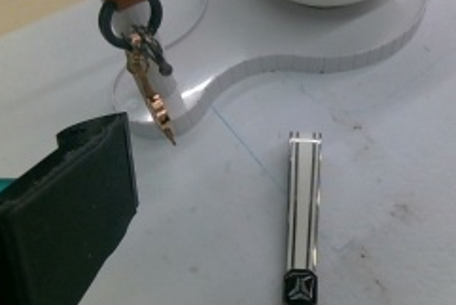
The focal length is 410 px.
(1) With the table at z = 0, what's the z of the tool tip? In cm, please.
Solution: 11.5
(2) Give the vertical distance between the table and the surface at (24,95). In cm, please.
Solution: 0.0
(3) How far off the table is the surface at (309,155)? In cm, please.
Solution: 1.6
